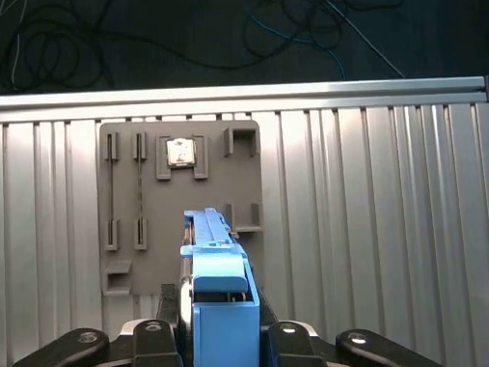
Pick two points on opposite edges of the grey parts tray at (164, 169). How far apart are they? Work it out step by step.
Real size ≈ 20.1 cm
Edge pixels: (99, 209), (260, 204)
Size in pixels = √((260 − 99)² + (209 − 204)²) = 161 px
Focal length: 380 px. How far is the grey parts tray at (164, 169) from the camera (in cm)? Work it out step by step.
Depth = focal length × real size ÷ size in pixels = 380 × 20.1 ÷ 161 = 47.4 cm
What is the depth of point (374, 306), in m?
0.493
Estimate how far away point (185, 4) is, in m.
1.388
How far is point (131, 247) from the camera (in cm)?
47.7
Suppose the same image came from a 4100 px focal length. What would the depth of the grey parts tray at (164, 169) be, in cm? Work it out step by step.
Depth = focal length × real size ÷ size in pixels = 4100 × 20.1 ÷ 161 = 511.9 cm
